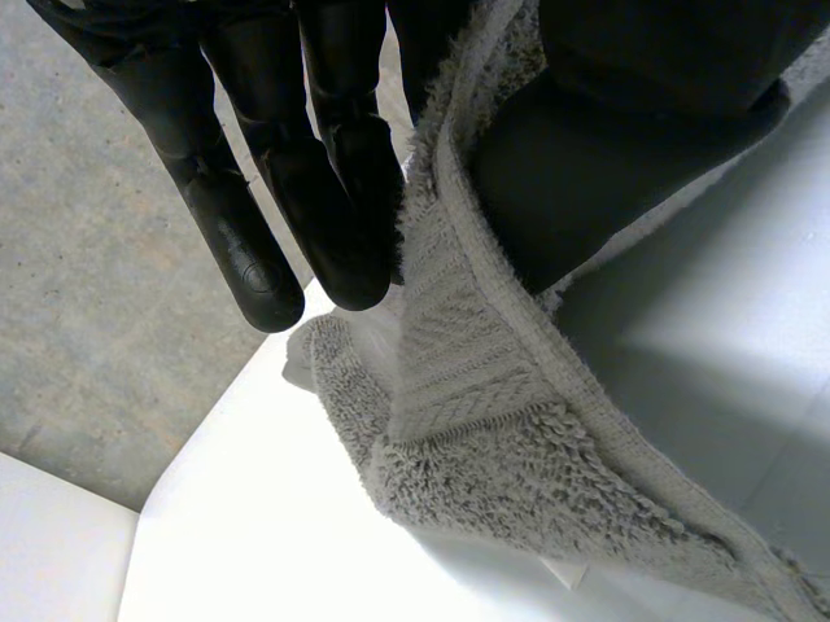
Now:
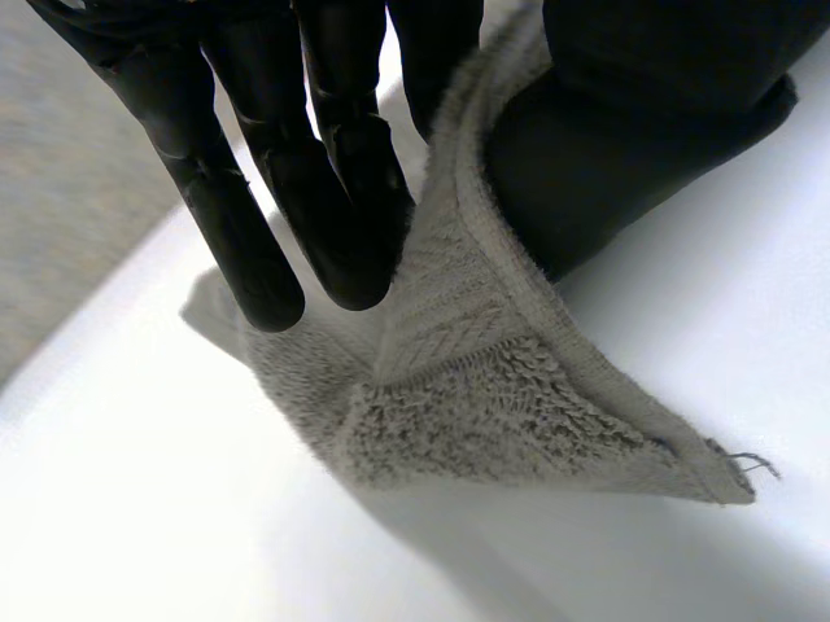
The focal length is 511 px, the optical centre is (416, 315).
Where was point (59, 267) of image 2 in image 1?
[200, 357]
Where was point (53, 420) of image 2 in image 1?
[195, 531]
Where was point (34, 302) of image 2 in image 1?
[179, 395]
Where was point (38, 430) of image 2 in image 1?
[180, 543]
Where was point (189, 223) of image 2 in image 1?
[323, 296]
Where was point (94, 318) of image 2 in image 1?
[234, 408]
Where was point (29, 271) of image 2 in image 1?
[173, 364]
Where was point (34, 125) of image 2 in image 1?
[173, 217]
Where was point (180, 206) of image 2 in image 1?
[312, 280]
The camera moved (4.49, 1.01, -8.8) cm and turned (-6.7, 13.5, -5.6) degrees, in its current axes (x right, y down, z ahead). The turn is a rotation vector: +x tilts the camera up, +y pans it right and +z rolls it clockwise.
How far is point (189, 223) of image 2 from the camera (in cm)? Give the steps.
In image 1: (323, 296)
Lens distortion: small
With the camera's turn undone = (323, 296) rotated by (6.7, -13.5, 5.6) degrees = (194, 216)
Disparity in y = 216 - 223 = -7 px, too small to triangulate
Estimated depth ≈ 59.1 cm
